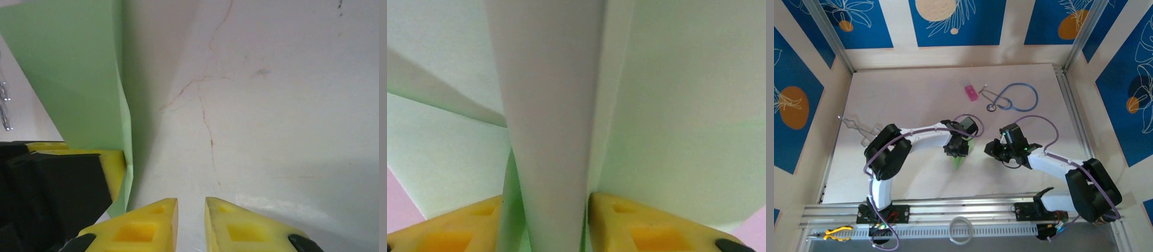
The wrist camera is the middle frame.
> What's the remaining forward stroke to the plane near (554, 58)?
0.006 metres
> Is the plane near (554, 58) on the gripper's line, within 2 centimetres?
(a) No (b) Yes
a
